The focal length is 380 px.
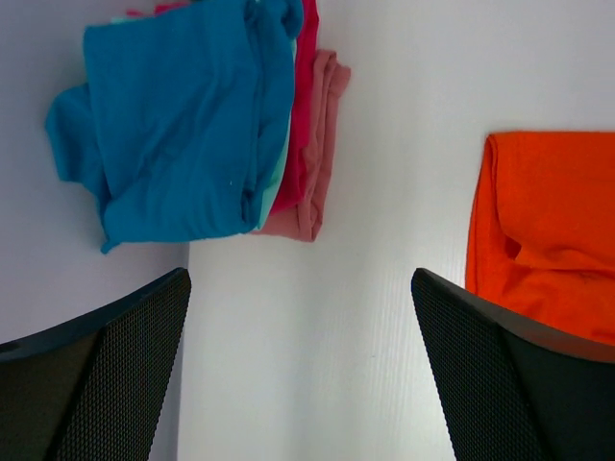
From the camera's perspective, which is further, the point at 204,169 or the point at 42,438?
the point at 204,169

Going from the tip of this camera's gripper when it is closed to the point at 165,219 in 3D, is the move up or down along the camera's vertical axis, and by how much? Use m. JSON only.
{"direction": "up", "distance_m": 0.029}

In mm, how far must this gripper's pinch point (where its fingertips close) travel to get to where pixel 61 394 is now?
90

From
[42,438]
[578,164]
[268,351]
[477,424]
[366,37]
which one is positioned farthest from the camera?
[268,351]

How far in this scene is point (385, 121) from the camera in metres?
0.40

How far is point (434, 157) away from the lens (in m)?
0.38

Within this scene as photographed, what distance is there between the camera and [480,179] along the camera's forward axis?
1.215 ft

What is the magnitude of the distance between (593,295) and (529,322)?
1.072 feet

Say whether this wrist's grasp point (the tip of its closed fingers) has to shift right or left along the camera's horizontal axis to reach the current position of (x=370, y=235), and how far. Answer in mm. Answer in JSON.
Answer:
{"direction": "right", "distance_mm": 69}

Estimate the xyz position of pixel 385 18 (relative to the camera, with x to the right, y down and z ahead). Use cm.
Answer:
(8.2, -22.6, 39.5)

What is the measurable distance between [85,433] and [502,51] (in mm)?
431

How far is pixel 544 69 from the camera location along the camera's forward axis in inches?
13.96

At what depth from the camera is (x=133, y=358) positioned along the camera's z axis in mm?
102

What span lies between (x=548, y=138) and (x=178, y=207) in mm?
342

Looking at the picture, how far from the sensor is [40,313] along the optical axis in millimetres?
322

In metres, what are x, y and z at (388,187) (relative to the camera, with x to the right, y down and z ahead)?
(0.084, -0.047, 0.396)

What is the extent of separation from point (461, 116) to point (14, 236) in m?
0.41

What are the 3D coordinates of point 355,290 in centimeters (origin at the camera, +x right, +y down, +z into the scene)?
(5.0, 6.3, 40.8)

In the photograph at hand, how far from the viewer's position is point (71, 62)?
0.33m

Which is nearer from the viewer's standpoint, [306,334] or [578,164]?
[578,164]

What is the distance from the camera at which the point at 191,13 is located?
30.9cm

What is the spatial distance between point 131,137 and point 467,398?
0.32 meters

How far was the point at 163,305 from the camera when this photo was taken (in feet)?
0.40

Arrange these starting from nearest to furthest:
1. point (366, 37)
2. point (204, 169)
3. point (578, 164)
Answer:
point (204, 169) < point (578, 164) < point (366, 37)

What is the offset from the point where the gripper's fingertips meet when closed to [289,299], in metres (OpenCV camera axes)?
(-0.018, 0.057, 0.279)

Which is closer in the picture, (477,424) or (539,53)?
(477,424)

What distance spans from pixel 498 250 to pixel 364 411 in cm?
22.0
